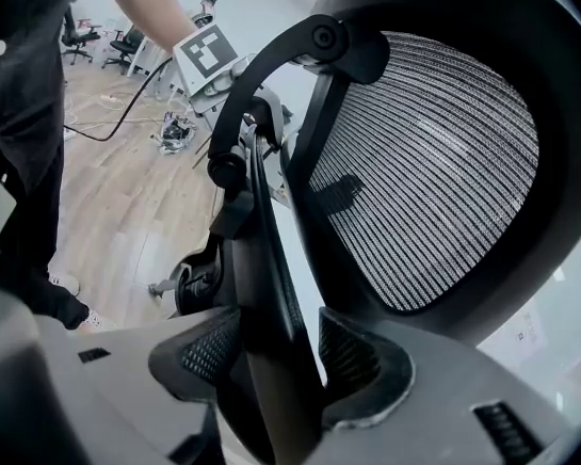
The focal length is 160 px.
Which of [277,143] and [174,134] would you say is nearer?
[277,143]

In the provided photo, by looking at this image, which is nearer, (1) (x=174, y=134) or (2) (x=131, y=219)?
(2) (x=131, y=219)

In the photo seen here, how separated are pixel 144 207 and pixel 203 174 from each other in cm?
66.0

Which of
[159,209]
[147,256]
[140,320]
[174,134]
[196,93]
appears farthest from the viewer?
[174,134]

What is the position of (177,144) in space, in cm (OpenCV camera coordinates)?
(-105.4, -83.6, 120.0)

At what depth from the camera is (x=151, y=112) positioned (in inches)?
45.07

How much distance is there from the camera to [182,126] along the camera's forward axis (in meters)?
1.264

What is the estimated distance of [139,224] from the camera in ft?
2.370

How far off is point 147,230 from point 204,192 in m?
0.588

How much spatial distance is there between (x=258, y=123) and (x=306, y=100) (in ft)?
10.128

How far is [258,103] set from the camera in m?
0.202

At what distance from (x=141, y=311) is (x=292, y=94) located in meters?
3.417

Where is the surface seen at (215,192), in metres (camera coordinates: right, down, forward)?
(-0.659, -0.357, 1.318)

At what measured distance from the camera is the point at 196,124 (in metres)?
1.494

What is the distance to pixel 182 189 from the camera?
1.080 m

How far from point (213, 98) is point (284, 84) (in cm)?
310.5

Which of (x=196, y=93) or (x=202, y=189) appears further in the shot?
(x=202, y=189)

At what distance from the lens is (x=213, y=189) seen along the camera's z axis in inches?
51.84

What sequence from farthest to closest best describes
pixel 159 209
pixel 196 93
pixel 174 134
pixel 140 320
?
1. pixel 174 134
2. pixel 159 209
3. pixel 140 320
4. pixel 196 93

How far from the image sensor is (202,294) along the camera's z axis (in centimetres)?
26.6

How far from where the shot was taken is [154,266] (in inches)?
27.57

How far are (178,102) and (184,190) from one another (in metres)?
1.610

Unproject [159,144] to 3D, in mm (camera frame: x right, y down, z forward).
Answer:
(-1155, -791, 1067)
